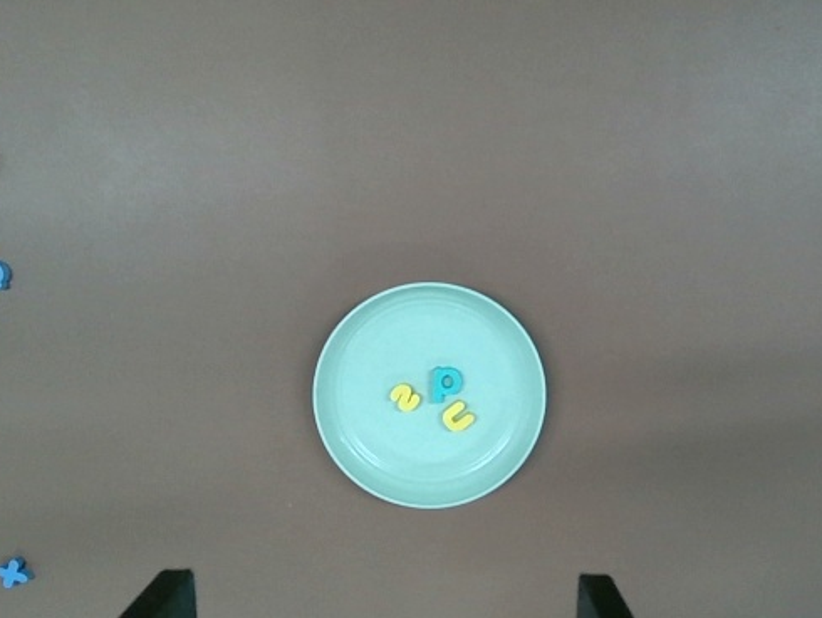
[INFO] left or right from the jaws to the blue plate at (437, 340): right
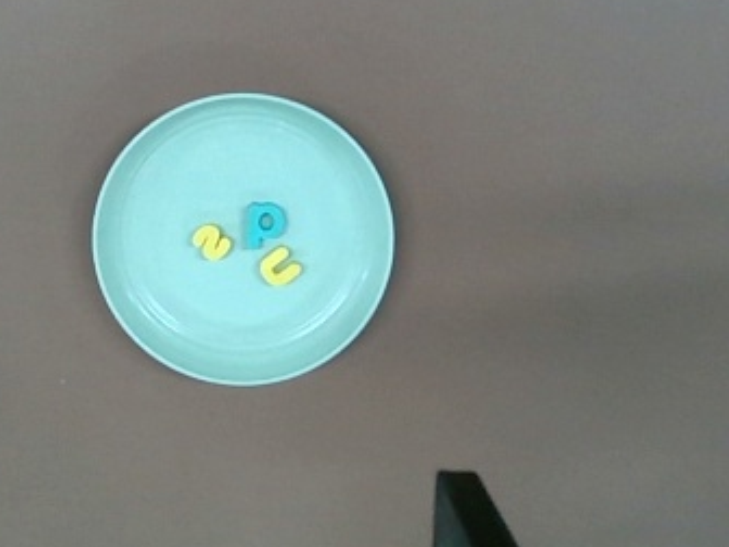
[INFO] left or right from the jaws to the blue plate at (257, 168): right
